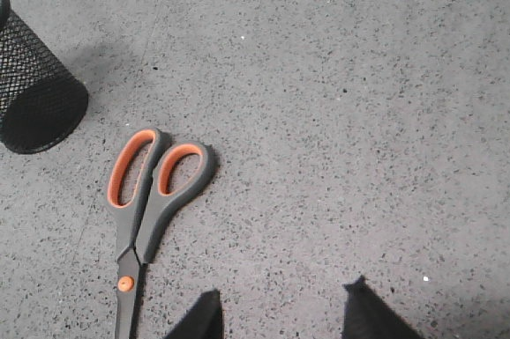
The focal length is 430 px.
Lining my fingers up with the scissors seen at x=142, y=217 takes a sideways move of 9.7 centimeters to the left.
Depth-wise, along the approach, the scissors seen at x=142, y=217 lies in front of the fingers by 17.8 centimeters.
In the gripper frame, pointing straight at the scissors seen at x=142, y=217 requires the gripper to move down.
